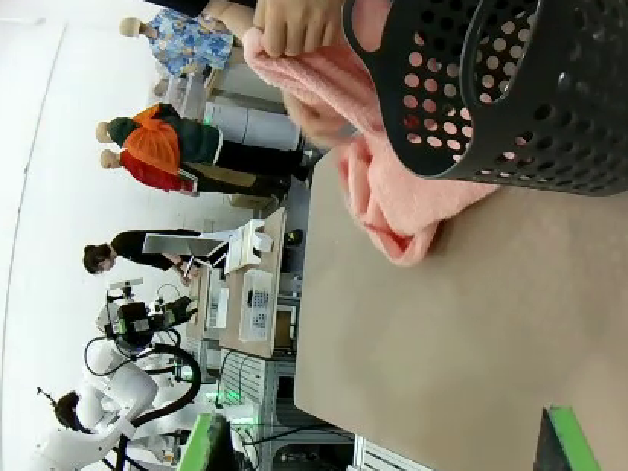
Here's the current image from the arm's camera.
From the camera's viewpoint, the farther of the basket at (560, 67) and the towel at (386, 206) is the towel.
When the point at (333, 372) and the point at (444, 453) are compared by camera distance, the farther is the point at (333, 372).
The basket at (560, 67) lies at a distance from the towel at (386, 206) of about 48.3 cm.
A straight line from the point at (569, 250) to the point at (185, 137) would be 360.5 cm long.
